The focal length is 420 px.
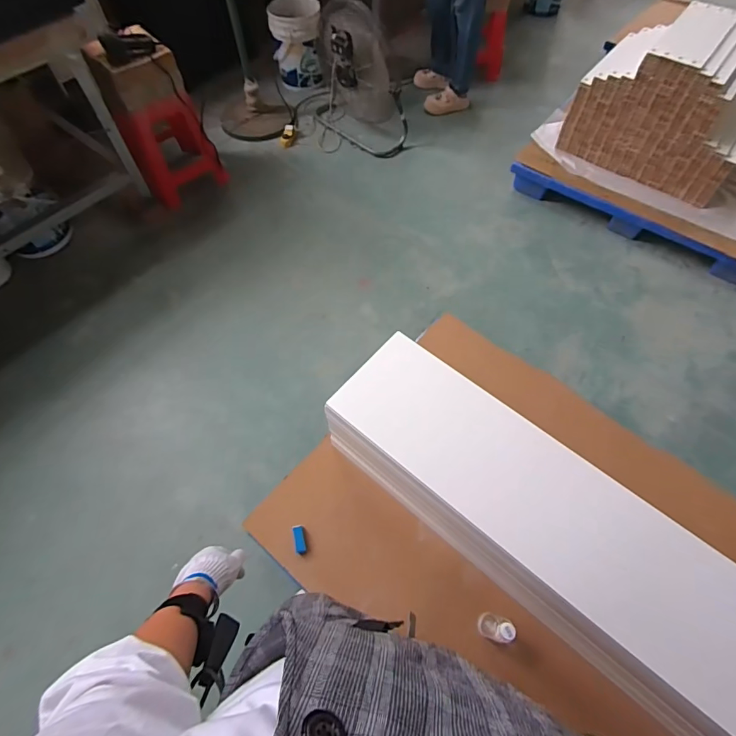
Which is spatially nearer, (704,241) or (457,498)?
(457,498)

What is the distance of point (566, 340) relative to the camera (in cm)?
171.3

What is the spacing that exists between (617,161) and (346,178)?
1351 millimetres

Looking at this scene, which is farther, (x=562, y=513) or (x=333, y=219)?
(x=333, y=219)

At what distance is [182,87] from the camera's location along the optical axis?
1808 mm

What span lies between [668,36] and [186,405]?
96.36 inches

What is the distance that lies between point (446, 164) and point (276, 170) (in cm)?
91.1

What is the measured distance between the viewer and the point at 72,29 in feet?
4.613

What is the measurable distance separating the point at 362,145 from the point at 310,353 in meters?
1.419

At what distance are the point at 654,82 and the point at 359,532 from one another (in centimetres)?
216.5

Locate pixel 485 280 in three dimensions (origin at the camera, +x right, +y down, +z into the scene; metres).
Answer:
(0.536, -0.398, 1.925)

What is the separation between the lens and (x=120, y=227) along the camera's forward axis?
1864 millimetres

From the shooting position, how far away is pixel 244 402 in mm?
1532

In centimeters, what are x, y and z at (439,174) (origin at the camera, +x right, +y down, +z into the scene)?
(37.7, -102.2, 222.6)

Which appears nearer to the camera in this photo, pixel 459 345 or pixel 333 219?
pixel 459 345

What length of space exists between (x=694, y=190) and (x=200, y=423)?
2.430 meters

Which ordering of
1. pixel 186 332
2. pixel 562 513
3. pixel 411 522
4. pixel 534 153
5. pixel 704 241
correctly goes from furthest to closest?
1. pixel 534 153
2. pixel 704 241
3. pixel 186 332
4. pixel 411 522
5. pixel 562 513

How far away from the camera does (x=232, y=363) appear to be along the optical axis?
1.575 metres

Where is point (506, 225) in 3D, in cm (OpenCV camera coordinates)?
(69.5, -71.4, 212.0)

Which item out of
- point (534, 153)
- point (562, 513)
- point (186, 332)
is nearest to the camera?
point (562, 513)

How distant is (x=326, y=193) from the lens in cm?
218.6

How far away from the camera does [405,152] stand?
2.344 m

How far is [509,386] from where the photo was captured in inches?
55.66
